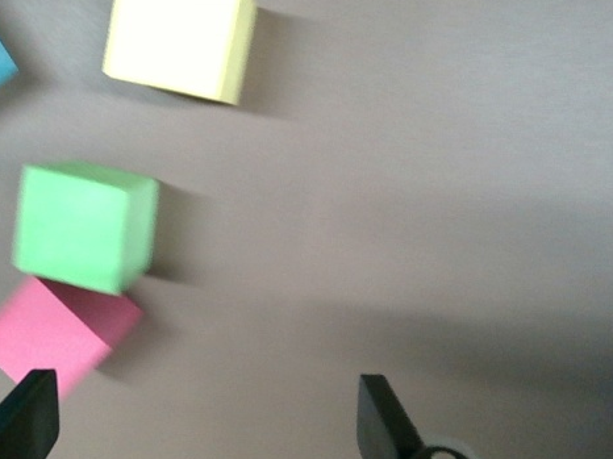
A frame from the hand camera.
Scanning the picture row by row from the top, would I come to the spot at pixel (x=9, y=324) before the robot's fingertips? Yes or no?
Yes.
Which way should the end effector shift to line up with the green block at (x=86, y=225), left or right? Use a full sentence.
To bring the tool in line with the green block at (x=86, y=225), nudge it left.
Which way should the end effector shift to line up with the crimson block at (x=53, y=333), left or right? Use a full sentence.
To bring the tool in line with the crimson block at (x=53, y=333), nudge it left.
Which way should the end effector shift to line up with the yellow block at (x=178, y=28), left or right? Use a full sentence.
To bring the tool in line with the yellow block at (x=178, y=28), nudge it left.
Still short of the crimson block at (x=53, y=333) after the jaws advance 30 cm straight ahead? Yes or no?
no
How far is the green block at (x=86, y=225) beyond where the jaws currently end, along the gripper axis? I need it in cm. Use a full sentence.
In the gripper's forward direction, the gap from the tips to the green block at (x=86, y=225) measures 11.7 cm.
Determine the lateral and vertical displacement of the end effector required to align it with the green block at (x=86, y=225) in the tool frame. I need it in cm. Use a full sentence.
The alignment correction needed for the green block at (x=86, y=225) in the gripper frame is 7.4 cm to the left and 4.2 cm up.
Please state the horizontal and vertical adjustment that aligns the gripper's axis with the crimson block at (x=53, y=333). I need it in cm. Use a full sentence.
Aligning the claw with the crimson block at (x=53, y=333) in the gripper frame takes 9.8 cm to the left and 2.2 cm down.
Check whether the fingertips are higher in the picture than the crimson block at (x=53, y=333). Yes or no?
No.
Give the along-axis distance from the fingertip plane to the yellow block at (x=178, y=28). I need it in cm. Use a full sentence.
The axial distance from the jaws to the yellow block at (x=178, y=28) is 9.9 cm.
